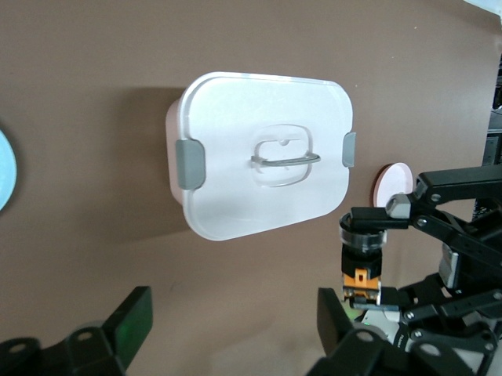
Operator: how far should the hand go to the side and up or down to be in front of the blue plate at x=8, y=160
A: right: 31.7 cm, down: 8.3 cm
B: right: 31.7 cm, up: 8.3 cm
C: left: 31.7 cm, up: 8.3 cm
D: left: 31.7 cm, down: 8.3 cm
Robot: C: left: 31.7 cm, up: 8.3 cm
Operator: depth from camera for the blue plate
A: 9.4 cm
B: 19.4 cm
C: 83.4 cm
D: 40.2 cm
Robot: D: 40.2 cm
